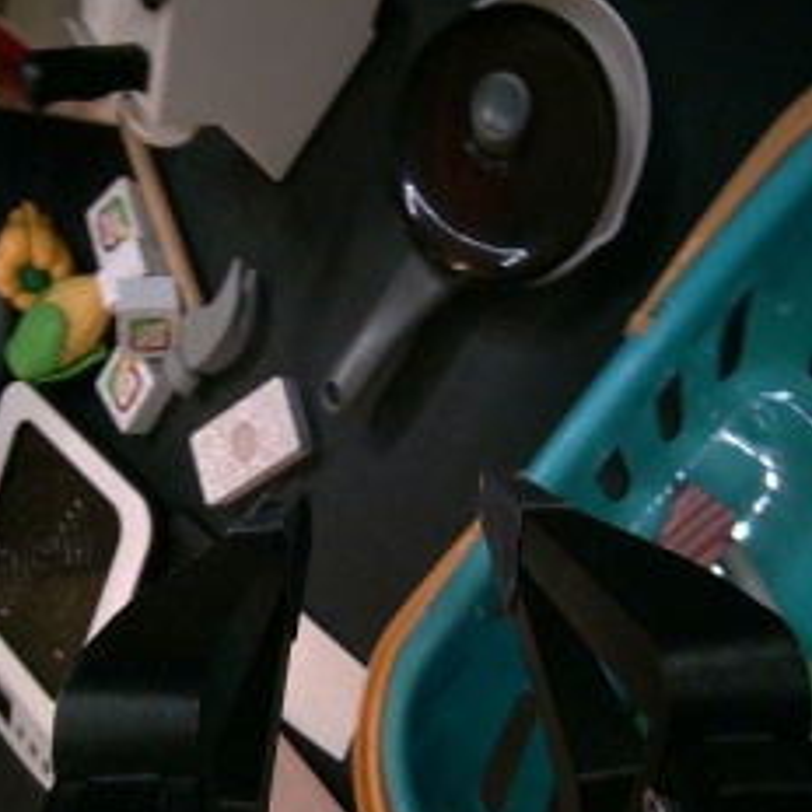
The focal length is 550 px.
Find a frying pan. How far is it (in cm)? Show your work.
Pixel: (502, 131)
Edge pixels: (394, 183), (607, 240)
Apparent span = sqrt((607 - 394)**2 + (240 - 183)**2) = 220 px
Physical span ~ 10.5 cm
Depth = focal length * physical span / apparent span = 550 * 10.5 / 220 = 26.2 cm
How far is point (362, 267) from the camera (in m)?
0.333
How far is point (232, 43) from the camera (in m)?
0.268
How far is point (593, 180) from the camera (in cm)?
25.5
